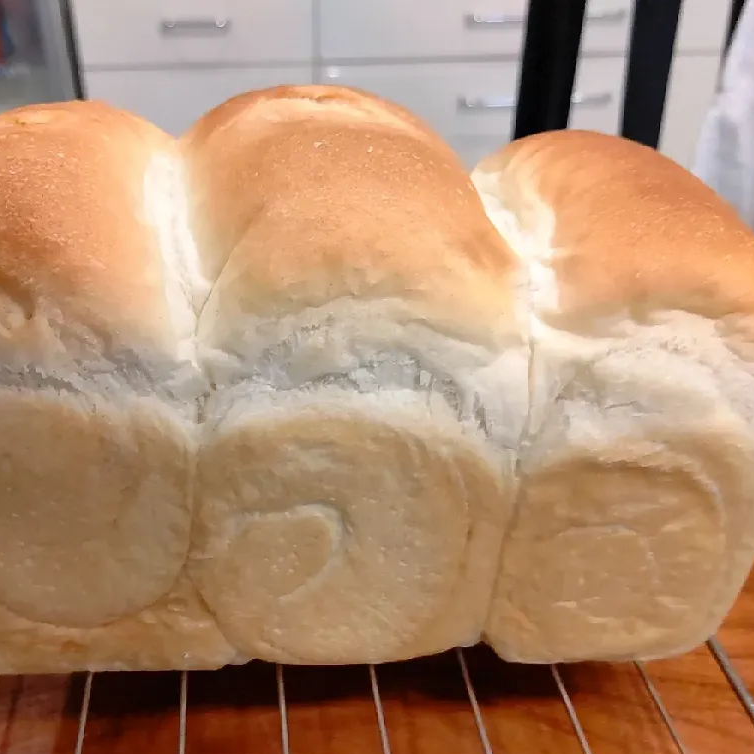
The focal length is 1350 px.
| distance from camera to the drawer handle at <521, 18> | 1.60 m |
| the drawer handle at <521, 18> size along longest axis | 0.19 m |
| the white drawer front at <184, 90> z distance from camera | 1.60 m |
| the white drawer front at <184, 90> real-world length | 0.26 m |
